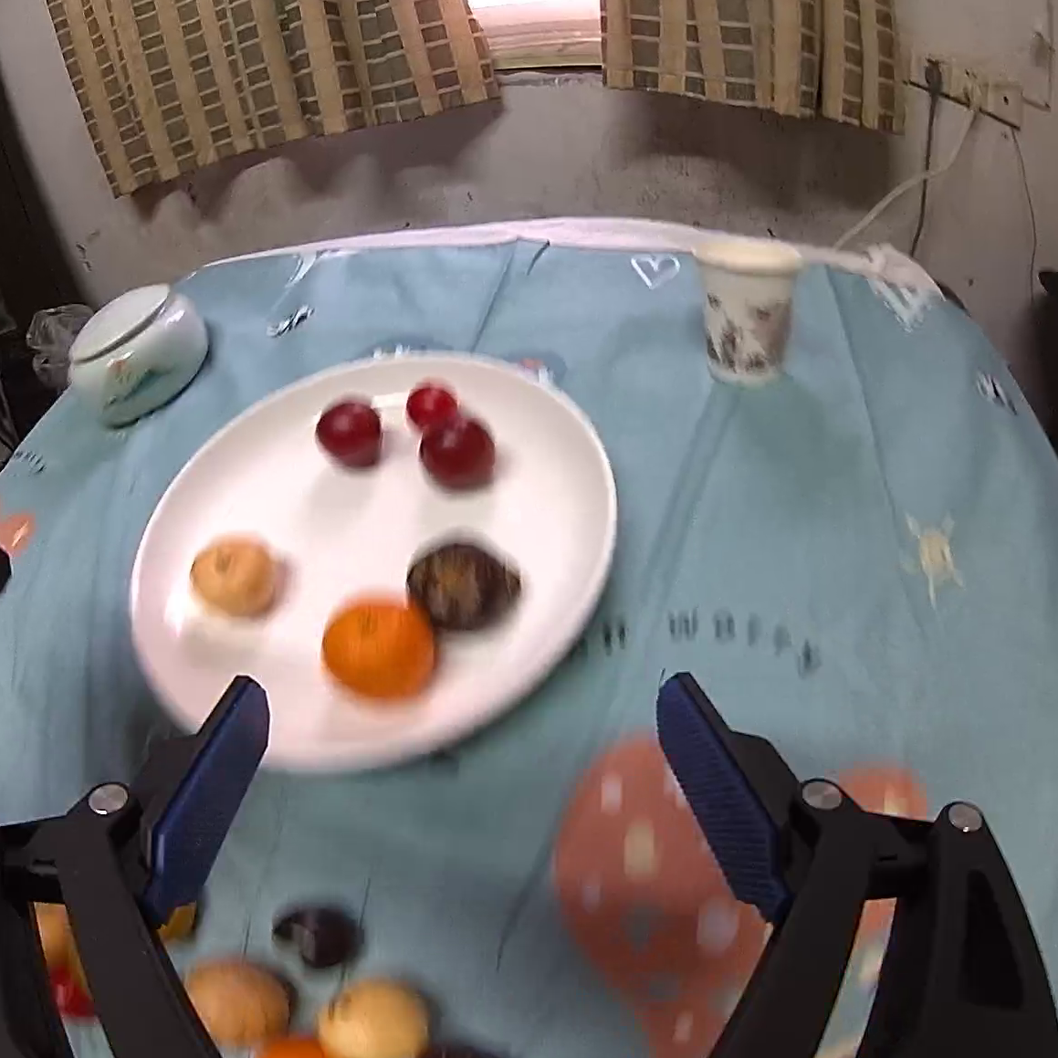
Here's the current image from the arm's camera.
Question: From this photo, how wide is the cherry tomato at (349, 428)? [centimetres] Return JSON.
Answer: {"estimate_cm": 3.7}

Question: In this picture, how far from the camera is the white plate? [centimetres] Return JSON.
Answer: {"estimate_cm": 29.7}

